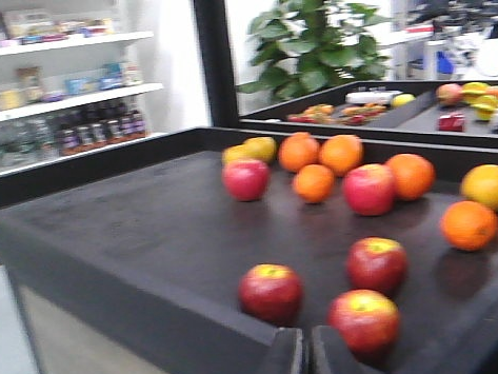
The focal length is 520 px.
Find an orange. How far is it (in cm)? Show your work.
Pixel: (467, 223)
Edges: (445, 214), (493, 238)
Apparent size = √((493 − 445)² + (238 − 214)²) = 54 px
True size ≈ 7.4 cm
Depth = focal length × true size ÷ apparent size = 520 × 7.4 ÷ 54 = 71.3 cm
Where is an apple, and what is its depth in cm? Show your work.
Pixel: (271, 289)
Edges: (240, 280), (300, 303)
Apparent size = √((300 − 240)² + (303 − 280)²) = 64 px
True size ≈ 7.4 cm
Depth = focal length × true size ÷ apparent size = 520 × 7.4 ÷ 64 = 60.1 cm
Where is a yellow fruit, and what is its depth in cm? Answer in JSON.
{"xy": [489, 184], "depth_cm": 85.4}
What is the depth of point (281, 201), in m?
1.071
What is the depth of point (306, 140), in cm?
123.3
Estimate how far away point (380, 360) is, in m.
0.512
